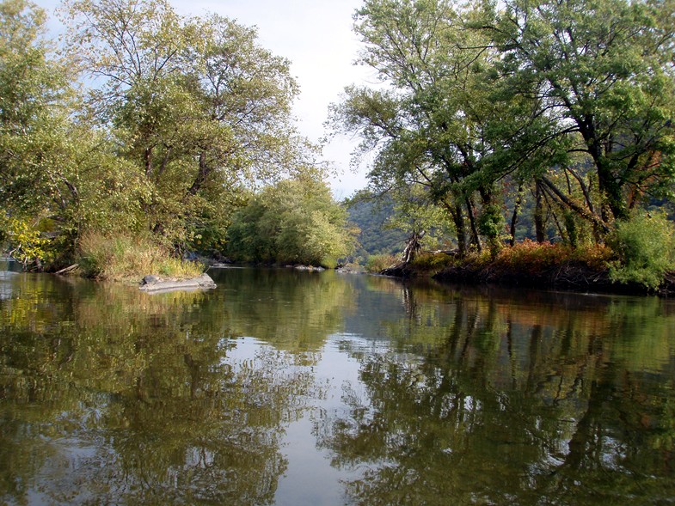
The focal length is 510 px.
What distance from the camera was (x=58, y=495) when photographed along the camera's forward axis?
2.51 m

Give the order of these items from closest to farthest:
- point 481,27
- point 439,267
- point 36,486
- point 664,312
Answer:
point 36,486
point 664,312
point 481,27
point 439,267

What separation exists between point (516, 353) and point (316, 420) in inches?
148

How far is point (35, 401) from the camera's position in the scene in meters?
3.82

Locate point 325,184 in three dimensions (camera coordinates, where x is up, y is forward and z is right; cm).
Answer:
(821, 6056, -144)

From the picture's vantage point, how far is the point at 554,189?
25.0 meters

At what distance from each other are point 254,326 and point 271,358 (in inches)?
98.8

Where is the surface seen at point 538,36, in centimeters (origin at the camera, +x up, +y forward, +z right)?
(881, 2061, 818)

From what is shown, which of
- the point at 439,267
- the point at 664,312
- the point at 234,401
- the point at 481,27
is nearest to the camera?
the point at 234,401

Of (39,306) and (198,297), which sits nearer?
(39,306)

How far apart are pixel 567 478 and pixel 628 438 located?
3.27ft

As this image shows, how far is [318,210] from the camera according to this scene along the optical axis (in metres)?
58.1

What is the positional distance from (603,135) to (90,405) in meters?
22.6

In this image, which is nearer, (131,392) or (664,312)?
(131,392)

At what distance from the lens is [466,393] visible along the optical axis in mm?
4637

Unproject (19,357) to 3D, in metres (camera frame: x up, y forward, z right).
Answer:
(-1.08, 5.20, -3.26)

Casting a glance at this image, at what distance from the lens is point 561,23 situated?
20.3 m

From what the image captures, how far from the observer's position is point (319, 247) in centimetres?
5562

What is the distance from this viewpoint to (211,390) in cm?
437

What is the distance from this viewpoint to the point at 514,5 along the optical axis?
21.8m

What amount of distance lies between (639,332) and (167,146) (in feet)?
58.2

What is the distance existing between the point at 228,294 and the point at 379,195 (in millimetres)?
19260

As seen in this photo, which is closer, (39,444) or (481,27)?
(39,444)
